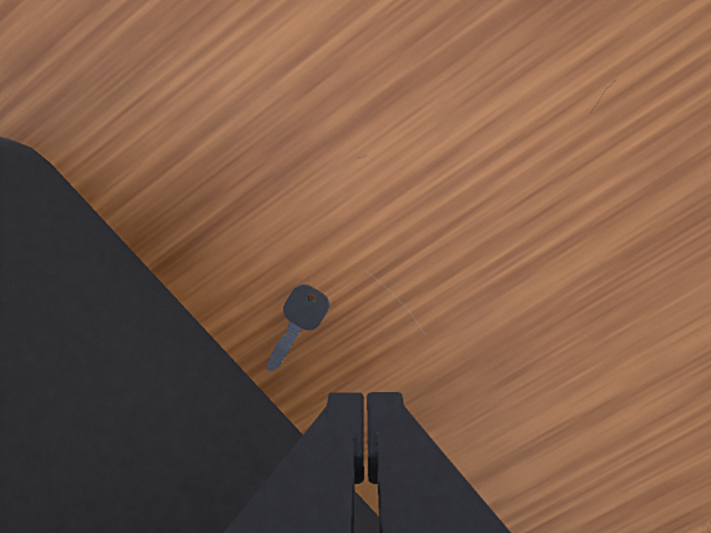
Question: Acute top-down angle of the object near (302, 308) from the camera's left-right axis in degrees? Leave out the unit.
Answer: 59

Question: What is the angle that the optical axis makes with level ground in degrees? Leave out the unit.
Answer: 82

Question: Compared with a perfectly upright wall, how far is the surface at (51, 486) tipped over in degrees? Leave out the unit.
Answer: 0

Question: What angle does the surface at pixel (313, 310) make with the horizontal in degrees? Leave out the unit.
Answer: 0

